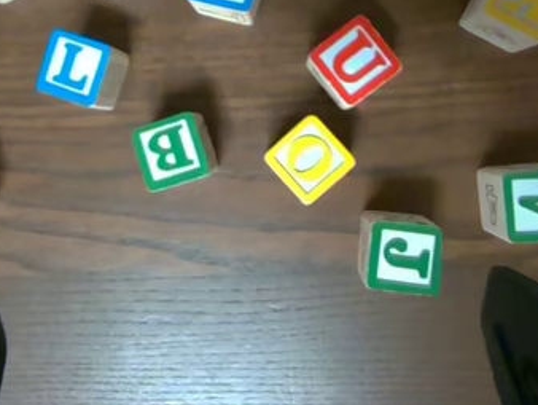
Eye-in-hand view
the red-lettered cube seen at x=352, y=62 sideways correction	55 mm right
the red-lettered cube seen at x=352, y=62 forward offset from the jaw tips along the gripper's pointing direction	148 mm
